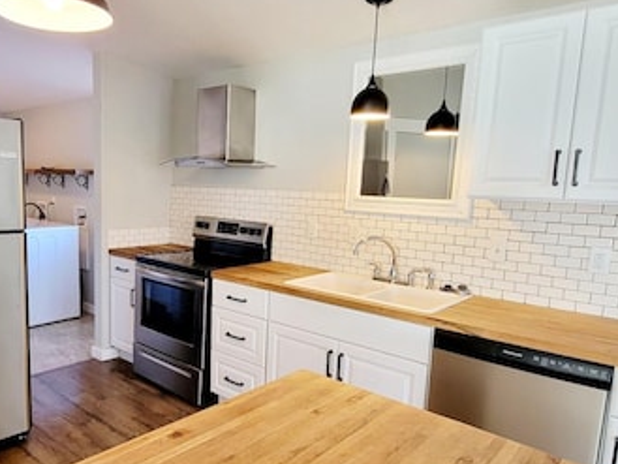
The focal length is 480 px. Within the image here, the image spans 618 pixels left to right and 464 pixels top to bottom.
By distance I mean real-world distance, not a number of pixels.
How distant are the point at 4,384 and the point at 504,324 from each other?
7.88 feet

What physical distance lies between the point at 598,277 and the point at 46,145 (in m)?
5.85

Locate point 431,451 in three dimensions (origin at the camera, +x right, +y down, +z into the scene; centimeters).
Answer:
(25, 47, 107)

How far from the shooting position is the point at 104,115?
134 inches

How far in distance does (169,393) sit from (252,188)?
1603 mm

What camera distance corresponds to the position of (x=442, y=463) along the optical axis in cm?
103

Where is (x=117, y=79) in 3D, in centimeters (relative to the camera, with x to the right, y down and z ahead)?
(-148, -117, 349)

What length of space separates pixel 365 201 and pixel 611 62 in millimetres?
1337

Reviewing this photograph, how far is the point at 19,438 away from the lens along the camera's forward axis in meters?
2.36

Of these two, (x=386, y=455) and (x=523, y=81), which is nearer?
(x=386, y=455)

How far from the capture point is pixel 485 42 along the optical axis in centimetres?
235

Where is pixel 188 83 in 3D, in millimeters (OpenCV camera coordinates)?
(-1022, -1237, 3904)

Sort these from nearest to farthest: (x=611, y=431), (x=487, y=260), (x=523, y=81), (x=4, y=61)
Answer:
(x=611, y=431), (x=523, y=81), (x=487, y=260), (x=4, y=61)

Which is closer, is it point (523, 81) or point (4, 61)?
point (523, 81)

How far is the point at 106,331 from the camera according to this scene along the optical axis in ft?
11.9

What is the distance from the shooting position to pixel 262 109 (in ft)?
11.5

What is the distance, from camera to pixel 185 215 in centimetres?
398

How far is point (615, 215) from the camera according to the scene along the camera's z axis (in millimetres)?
2440

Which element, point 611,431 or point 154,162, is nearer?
point 611,431

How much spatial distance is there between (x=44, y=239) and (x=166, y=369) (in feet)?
7.09

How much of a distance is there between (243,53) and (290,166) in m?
0.83

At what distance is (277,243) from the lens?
11.4 ft

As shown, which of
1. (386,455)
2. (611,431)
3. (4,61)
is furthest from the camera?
(4,61)
